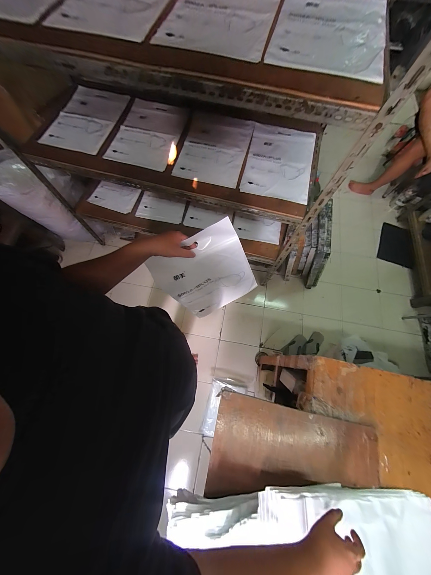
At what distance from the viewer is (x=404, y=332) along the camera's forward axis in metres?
1.522

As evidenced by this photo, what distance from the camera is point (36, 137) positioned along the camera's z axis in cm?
101.8

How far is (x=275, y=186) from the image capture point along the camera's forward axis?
88.7 cm

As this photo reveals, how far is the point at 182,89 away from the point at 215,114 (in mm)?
618

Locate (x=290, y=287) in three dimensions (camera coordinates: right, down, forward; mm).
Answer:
(623, -3, 1653)

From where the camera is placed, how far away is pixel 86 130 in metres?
1.049

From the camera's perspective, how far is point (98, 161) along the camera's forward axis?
0.966 m

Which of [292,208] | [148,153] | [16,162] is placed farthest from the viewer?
[16,162]

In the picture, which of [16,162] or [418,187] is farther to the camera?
[418,187]

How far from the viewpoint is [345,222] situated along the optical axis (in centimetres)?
186.0

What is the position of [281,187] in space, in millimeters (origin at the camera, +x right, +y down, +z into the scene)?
(294, -445, 888)

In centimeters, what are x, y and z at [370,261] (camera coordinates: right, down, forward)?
(135.9, -23.0, 175.2)

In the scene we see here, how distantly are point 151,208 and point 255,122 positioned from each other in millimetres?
795

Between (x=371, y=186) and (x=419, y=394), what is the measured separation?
6.443 ft

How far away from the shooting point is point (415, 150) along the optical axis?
1.488m

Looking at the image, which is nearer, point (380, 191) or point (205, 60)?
point (205, 60)

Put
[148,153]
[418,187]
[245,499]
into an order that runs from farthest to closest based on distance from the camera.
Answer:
[418,187]
[148,153]
[245,499]

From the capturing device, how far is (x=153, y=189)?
0.944m

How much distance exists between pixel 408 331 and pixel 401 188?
1327 mm

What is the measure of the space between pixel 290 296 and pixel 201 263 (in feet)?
4.045

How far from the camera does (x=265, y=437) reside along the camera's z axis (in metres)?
0.595

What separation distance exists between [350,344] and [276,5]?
1.608 meters
